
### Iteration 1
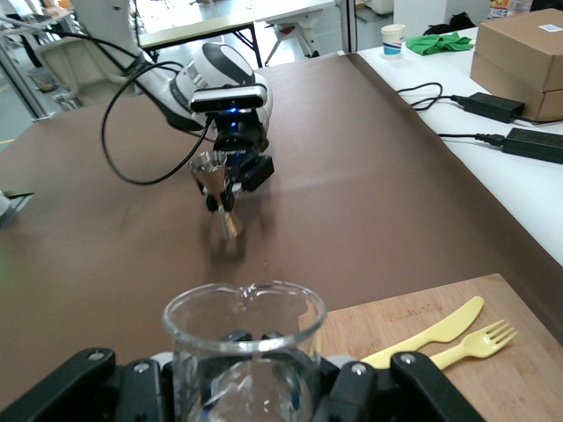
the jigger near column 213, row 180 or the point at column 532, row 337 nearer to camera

the point at column 532, row 337

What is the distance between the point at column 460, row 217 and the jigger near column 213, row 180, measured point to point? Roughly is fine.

37 centimetres

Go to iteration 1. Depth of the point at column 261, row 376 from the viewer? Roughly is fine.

10 centimetres

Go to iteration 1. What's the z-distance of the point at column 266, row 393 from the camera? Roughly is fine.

10 centimetres


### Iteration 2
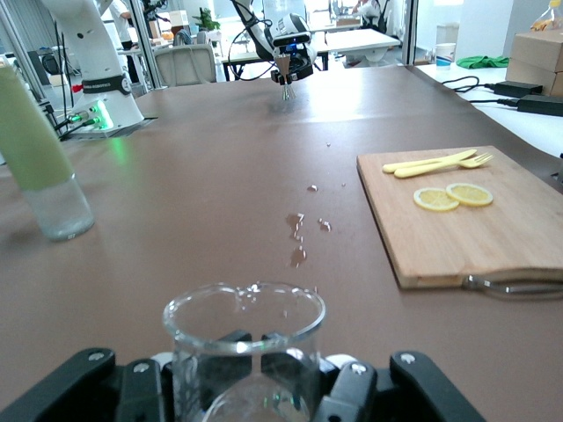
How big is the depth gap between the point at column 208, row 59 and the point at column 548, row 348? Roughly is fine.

222 centimetres

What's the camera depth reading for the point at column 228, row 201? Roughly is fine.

55 centimetres

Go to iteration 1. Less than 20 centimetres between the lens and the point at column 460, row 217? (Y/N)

N

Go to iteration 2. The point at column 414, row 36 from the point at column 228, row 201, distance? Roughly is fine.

130 centimetres


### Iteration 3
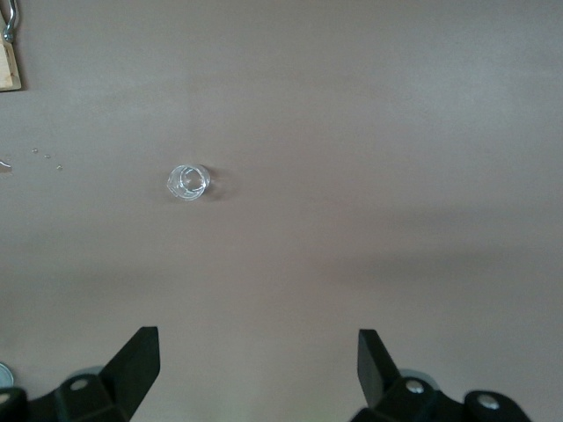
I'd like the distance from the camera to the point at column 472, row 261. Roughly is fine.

54 centimetres

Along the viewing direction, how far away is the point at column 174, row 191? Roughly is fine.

52 centimetres

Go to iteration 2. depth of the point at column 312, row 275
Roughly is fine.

38 centimetres

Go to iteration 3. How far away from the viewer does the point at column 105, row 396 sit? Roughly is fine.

10 centimetres

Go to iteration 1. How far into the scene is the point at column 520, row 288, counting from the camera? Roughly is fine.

40 centimetres

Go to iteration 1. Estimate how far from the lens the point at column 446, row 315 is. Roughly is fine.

38 centimetres

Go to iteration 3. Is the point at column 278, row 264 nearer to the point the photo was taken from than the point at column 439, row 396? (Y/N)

N

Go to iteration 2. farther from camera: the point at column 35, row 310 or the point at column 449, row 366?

the point at column 35, row 310

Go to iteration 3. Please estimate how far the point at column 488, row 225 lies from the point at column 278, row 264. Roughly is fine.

34 centimetres

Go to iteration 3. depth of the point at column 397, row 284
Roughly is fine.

55 centimetres

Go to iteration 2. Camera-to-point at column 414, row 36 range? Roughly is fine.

143 centimetres

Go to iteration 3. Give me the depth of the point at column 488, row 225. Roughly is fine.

53 centimetres

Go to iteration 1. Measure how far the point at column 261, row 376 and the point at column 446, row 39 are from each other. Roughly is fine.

128 centimetres

